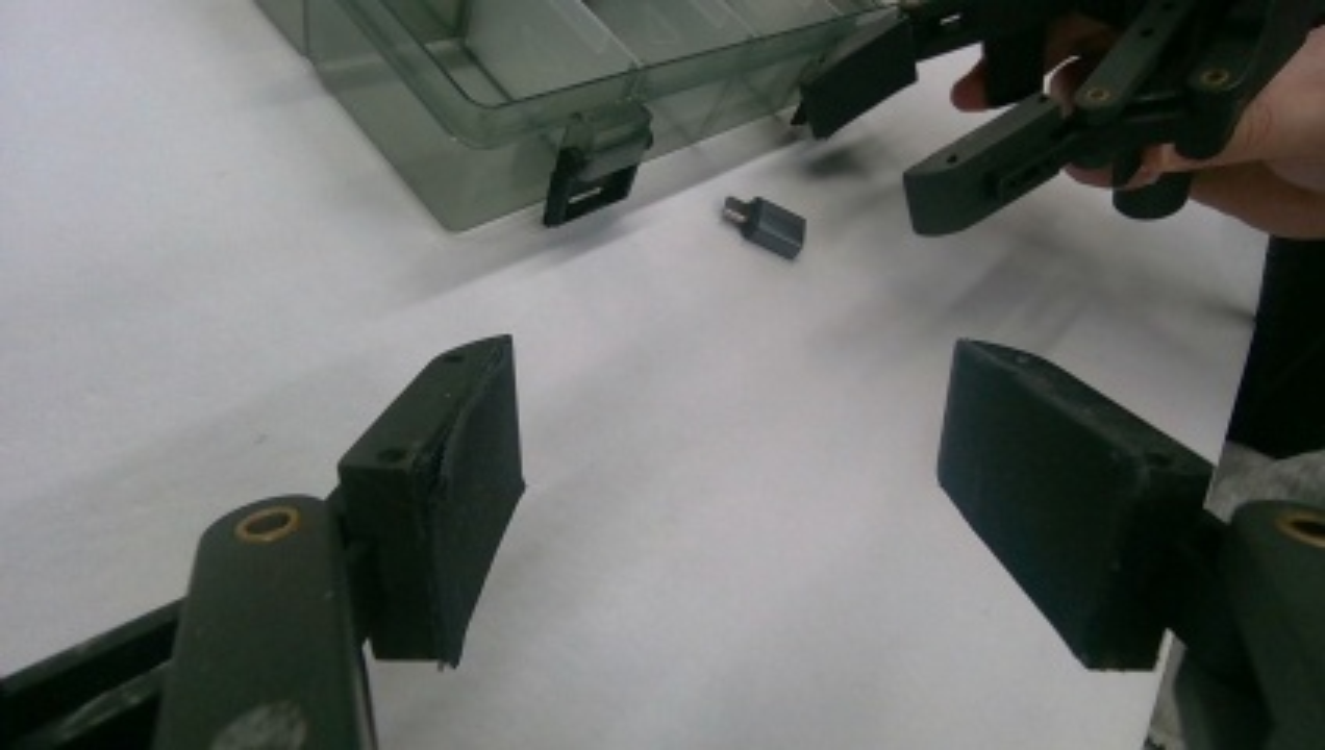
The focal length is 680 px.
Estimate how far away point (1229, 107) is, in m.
0.159
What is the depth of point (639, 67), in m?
0.163
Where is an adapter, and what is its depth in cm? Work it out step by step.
Position in the image: (767, 223)
Endpoints: (724, 203), (802, 242)
Size in the image = sqrt((802 - 724)**2 + (242 - 203)**2) = 87 px
Physical size ~ 2.7 cm
Depth = focal length * physical size / size in the image = 680 * 2.7 / 87 = 21.1 cm
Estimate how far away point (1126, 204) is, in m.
0.258
